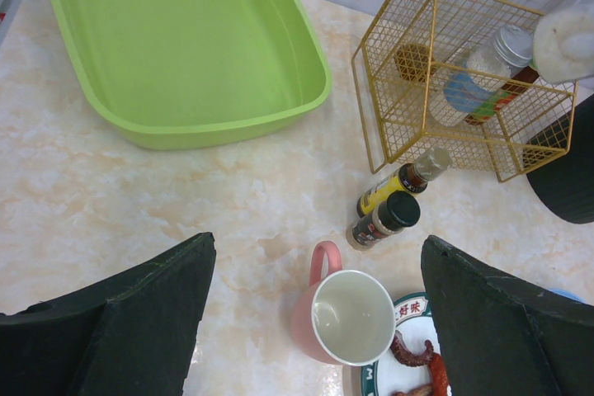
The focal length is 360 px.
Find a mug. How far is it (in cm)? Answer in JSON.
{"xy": [343, 321], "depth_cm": 38.4}
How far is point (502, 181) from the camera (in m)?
0.602
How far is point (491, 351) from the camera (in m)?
0.088
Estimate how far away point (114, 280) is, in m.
0.094
